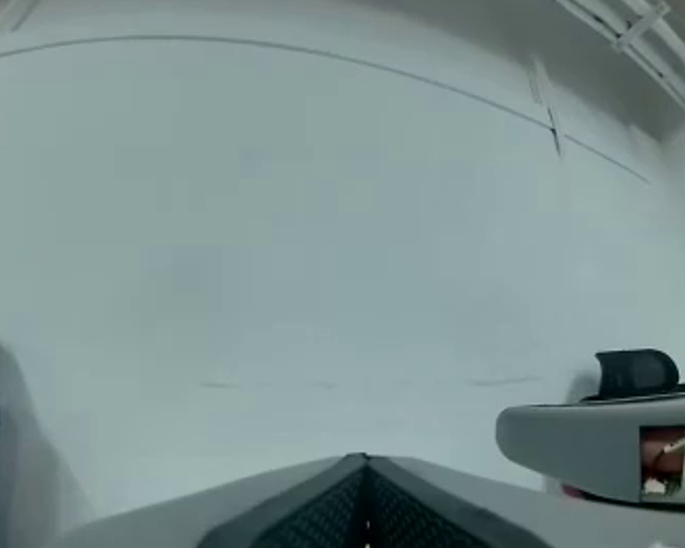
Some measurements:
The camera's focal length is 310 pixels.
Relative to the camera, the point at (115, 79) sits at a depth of 85 centimeters.
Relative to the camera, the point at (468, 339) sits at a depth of 86 centimeters.
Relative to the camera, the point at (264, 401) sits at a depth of 71 centimeters.
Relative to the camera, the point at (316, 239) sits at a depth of 84 centimeters.
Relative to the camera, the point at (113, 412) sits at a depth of 62 centimeters.
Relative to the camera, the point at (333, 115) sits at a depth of 97 centimeters.
